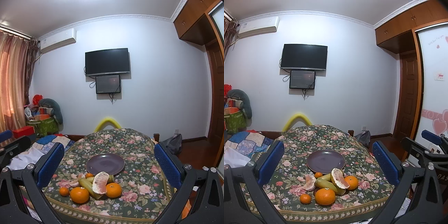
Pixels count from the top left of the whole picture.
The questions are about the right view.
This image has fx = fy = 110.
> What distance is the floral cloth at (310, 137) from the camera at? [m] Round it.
0.80
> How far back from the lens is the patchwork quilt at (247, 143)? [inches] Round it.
29
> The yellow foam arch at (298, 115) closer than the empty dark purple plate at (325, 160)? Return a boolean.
false
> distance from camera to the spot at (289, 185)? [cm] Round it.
29
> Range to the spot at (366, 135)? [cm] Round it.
176
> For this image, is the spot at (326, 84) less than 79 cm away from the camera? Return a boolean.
false
